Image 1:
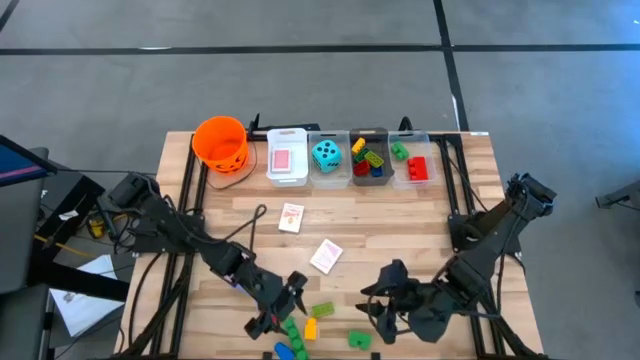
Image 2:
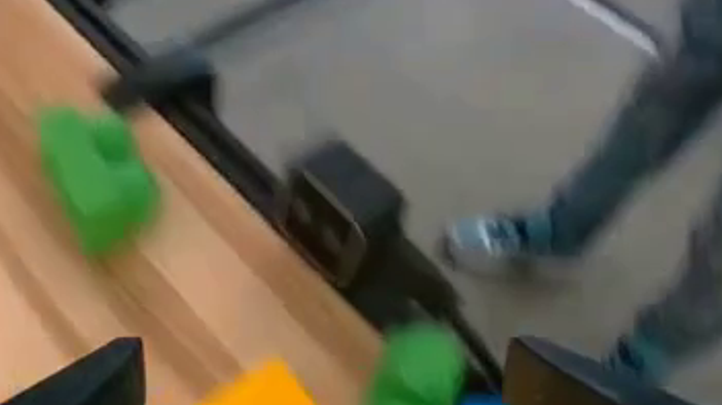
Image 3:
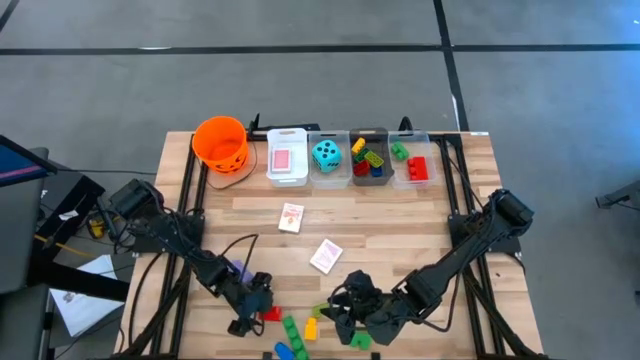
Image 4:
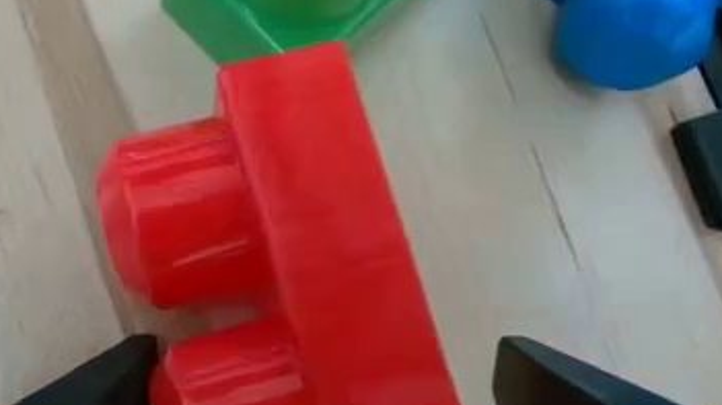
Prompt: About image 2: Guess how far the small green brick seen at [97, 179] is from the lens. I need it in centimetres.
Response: 27.0

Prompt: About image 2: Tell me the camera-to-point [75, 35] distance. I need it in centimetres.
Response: 36.0

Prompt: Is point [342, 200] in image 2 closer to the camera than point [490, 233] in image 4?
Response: no

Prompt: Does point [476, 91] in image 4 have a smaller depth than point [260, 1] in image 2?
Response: yes

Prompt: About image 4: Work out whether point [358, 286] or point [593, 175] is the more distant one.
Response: point [593, 175]

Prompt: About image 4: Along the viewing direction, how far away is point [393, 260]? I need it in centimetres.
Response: 8.3

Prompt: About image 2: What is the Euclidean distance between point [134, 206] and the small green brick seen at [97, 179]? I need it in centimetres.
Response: 1.9

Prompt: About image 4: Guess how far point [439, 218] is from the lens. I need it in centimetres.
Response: 11.9

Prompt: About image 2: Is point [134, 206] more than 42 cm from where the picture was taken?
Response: no

